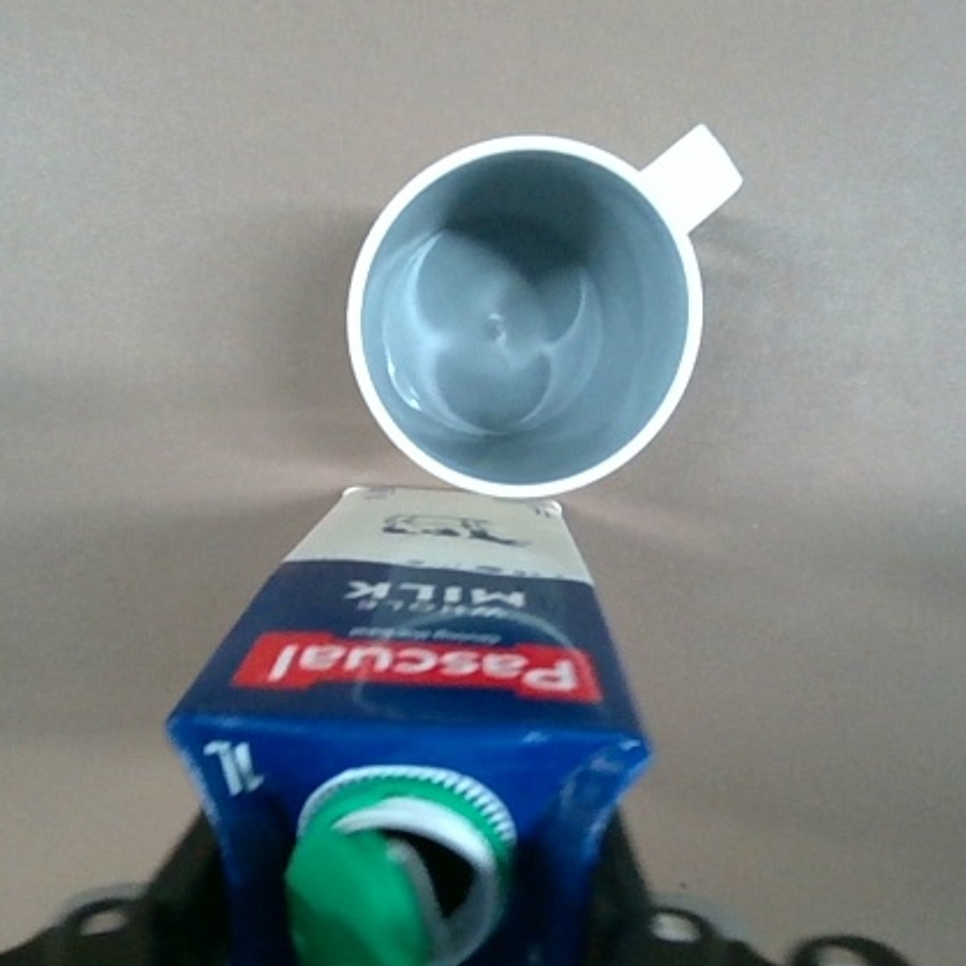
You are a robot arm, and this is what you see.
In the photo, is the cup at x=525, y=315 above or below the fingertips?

above

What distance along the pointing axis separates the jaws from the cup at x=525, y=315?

14.2 cm

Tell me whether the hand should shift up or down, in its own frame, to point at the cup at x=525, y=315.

up

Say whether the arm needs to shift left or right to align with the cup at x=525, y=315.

right

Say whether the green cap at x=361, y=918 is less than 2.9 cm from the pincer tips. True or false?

false

